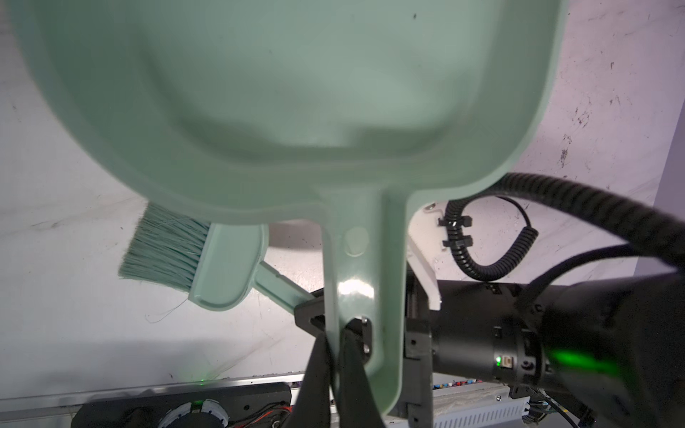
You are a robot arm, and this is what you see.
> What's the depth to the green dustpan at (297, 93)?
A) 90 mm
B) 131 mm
A) 90 mm
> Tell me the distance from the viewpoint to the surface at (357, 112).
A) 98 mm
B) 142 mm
A) 98 mm
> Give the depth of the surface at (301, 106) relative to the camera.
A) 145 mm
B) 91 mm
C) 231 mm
B) 91 mm
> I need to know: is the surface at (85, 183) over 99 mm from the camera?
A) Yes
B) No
A) Yes
